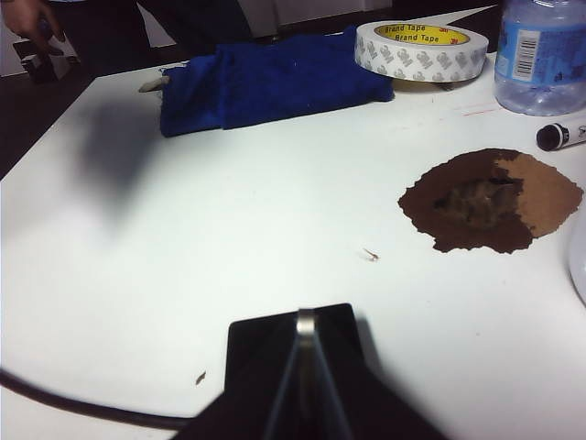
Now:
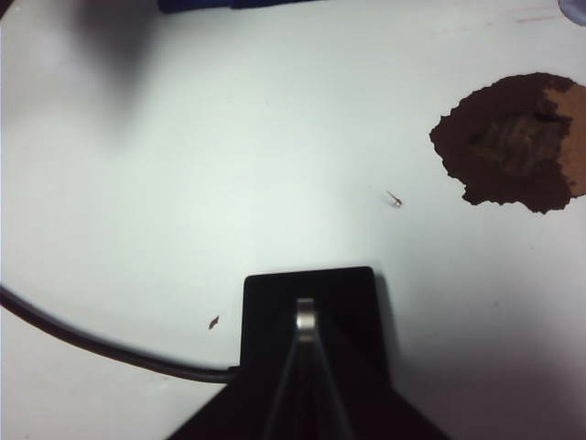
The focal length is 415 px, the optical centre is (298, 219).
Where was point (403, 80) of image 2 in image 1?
[371, 165]
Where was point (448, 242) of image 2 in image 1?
[424, 285]
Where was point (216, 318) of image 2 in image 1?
[203, 373]
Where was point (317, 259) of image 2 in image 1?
hidden
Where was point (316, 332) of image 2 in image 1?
on the gripper
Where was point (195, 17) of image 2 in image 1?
[196, 139]
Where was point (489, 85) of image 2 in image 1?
[445, 162]
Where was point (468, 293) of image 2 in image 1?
[448, 328]
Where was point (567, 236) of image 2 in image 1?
[535, 271]
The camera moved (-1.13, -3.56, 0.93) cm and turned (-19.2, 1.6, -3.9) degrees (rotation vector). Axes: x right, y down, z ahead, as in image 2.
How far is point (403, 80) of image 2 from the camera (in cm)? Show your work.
In image 1: (371, 165)
Lens distortion: small
Without the rotation = (371, 165) rotated by (19.2, -1.6, 3.9) degrees = (375, 17)
Parallax in y = 17 - 80 = -63 px
Pixels from centre = 17 - 219 = -202 px
Depth = (focal length * move down - pixels from centre * move ahead) / parallax = (415 * (-3.56) - (-202) * 0.93) / (-63) = (-1477.4 - (-187.86)) / (-63) = -1289.54 / (-63) = 20.5 cm
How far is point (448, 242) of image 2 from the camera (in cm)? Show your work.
In image 1: (424, 285)
Lens distortion: small
Without the rotation = (424, 285) rotated by (19.2, -1.6, 3.9) degrees = (411, 153)
Parallax in y = 153 - 242 = -89 px
Pixels from centre = 153 - 219 = -66 px
Depth = (focal length * move down - pixels from centre * move ahead) / parallax = (415 * (-3.56) - (-66) * 0.93) / (-89) = (-1477.4 - (-61.38)) / (-89) = -1416.02 / (-89) = 15.9 cm
